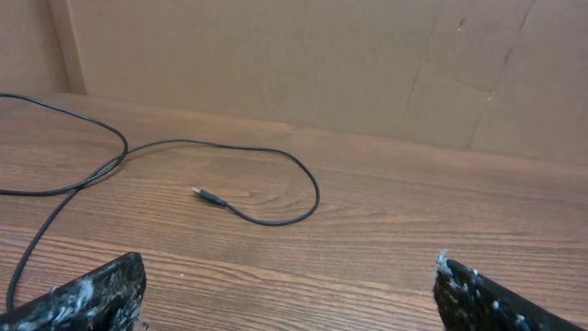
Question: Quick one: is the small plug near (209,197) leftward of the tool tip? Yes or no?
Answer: Yes.

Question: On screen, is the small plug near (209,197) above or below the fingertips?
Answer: In the picture, the small plug near (209,197) is above the fingertips.

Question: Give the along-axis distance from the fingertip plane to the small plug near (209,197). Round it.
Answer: About 25 centimetres along the axis.

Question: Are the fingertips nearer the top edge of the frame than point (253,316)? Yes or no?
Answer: Yes.

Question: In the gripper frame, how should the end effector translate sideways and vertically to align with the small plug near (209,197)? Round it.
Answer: It's 11 centimetres to the left and 13 centimetres down in the gripper's frame.

